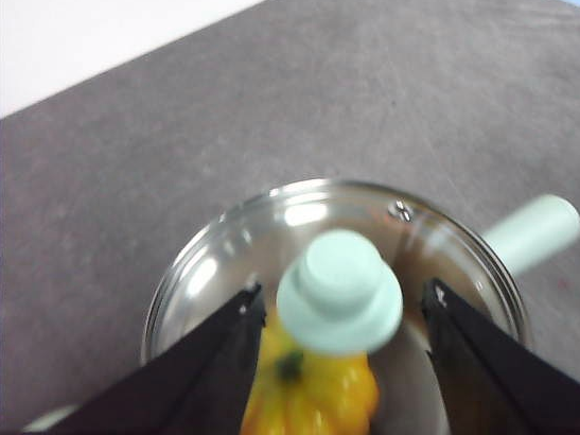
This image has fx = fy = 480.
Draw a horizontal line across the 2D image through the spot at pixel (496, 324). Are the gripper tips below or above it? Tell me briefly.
The gripper tips appear above the spot at pixel (496, 324) in the 2D image.
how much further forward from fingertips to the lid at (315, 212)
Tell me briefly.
Estimated 0.114 m.
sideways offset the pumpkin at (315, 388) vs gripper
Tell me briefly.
Around 0.014 m to the left.
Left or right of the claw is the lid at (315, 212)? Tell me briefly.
It's left for the lid at (315, 212).
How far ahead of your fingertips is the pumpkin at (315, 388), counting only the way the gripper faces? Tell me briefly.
0.059 m from the fingertips.
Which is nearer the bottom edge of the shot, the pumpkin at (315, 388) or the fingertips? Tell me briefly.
The pumpkin at (315, 388) is nearer the bottom of the shot than the fingertips.
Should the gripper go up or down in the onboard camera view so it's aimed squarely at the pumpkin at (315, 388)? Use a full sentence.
It has to go down to point at the pumpkin at (315, 388).
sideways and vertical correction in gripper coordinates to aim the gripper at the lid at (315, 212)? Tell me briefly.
It's 0.015 m to the left and 0.031 m down.
